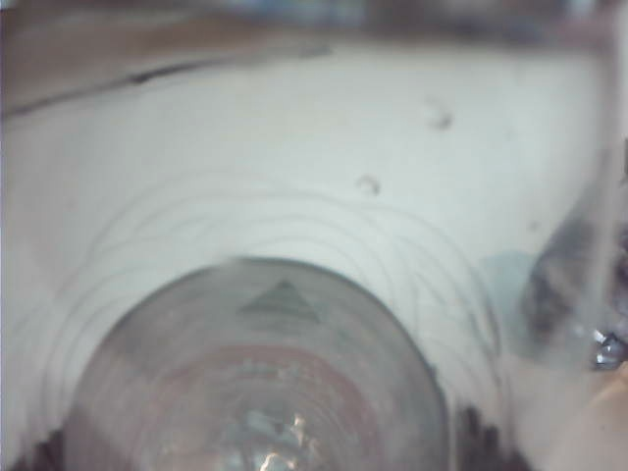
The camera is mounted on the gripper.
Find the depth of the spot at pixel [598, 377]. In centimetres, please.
23.5

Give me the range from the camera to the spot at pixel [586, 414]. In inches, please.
8.7

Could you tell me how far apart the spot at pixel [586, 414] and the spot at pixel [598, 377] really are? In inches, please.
1.0

